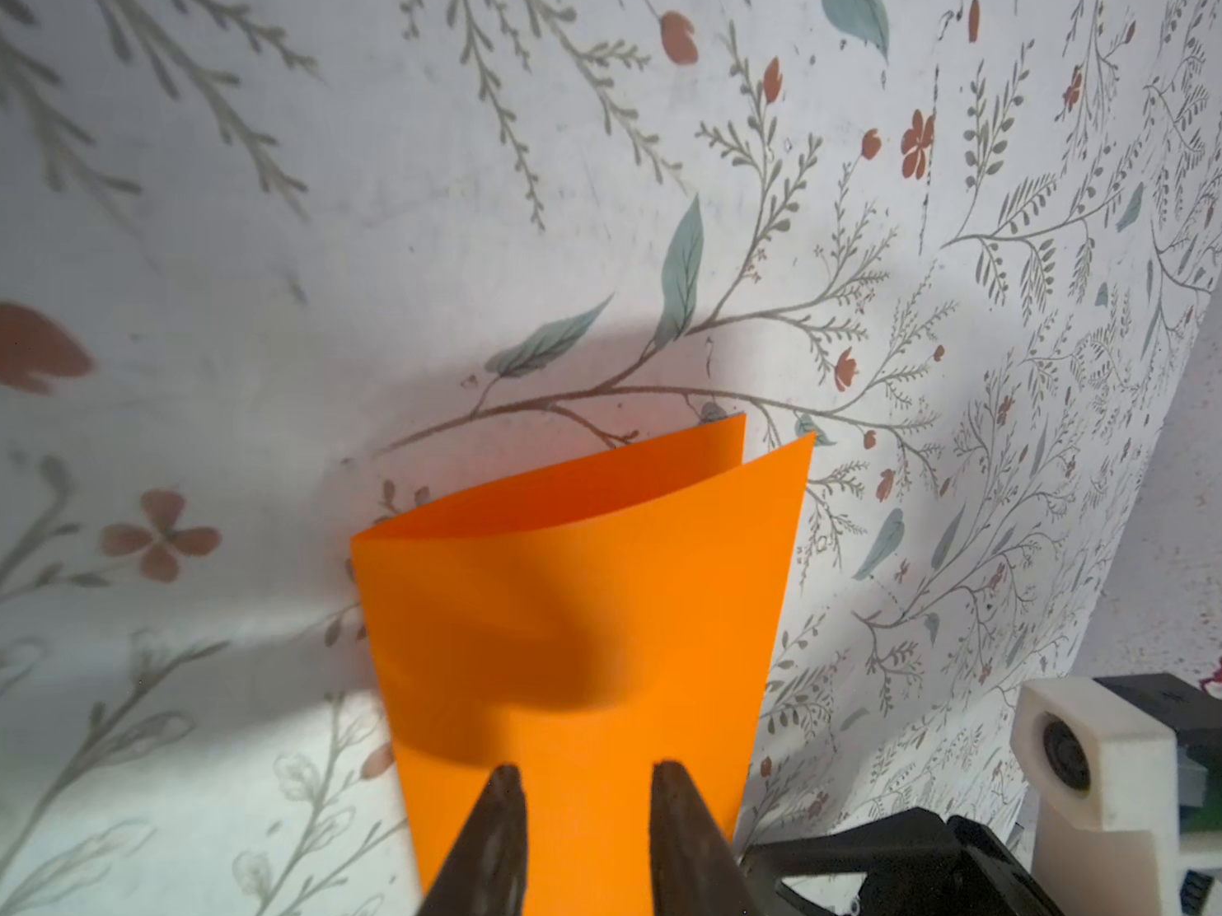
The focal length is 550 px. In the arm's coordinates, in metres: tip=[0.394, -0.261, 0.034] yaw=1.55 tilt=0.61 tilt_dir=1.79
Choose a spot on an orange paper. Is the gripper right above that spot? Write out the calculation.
Orange paper: at (571, 598)
Going straight down, the gripper lands at: (522, 714)
Offset right in the image ≈ 0.011 m
Offset up in the image ≈ 0.022 m
Image right, in the arm's axes = (cos(yaw), sin(yaw)) = (cos(1.55), sin(1.55)) = (0.021, 1.000)
Image up, in the arm's axes = (-sin(yaw), cos(yaw)) = (-1.000, 0.021)
Move = offset right × image right + offset up × image up = 0.011 × (0.021, 1.000) + 0.022 × (-1.000, 0.021) = (-0.022, 0.011) m
New position = tip + move = (0.394, -0.261) + (-0.022, 0.011) = (0.372, -0.250) m
Distance to move = √((-0.022)² + 0.011²) = 0.025 m
Lined up (within 0.02 m)? 0.025 ≥ 0.02, so no
